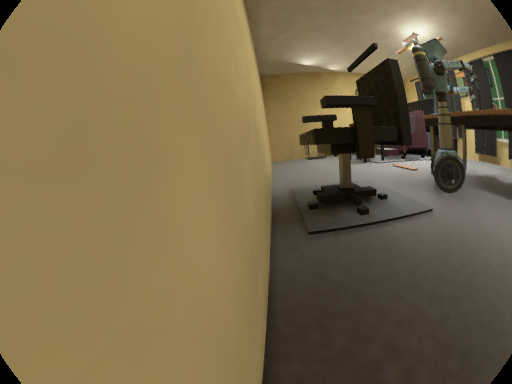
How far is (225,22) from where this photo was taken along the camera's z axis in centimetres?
28.8

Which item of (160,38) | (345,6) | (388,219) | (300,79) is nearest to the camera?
(160,38)

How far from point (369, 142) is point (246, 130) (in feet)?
2.458

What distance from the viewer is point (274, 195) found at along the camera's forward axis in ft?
5.772

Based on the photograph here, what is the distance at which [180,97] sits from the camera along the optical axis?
114 millimetres

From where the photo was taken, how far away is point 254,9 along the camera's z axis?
1.840 metres

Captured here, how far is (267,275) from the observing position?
592 millimetres

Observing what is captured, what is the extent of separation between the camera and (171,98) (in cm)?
10.2

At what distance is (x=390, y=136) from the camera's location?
863 millimetres

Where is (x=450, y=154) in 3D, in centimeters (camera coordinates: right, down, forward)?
(172.1, -33.2, 92.6)

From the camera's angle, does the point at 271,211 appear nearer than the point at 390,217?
No

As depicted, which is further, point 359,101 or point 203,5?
point 359,101

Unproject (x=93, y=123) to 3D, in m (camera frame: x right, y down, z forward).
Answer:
(-0.059, -0.025, 0.044)

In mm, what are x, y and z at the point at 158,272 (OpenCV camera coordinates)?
(-48, 40, 75)

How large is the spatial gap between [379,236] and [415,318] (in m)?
0.507

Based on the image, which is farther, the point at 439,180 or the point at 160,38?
the point at 439,180

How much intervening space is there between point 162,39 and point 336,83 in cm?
633.8

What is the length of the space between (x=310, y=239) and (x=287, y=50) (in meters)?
4.375

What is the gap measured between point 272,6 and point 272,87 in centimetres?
324.5

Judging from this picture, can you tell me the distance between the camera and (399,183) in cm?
150.8

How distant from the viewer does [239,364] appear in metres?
0.153

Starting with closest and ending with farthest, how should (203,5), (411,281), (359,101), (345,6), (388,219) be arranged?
(203,5), (411,281), (359,101), (388,219), (345,6)

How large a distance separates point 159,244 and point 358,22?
417.3 centimetres
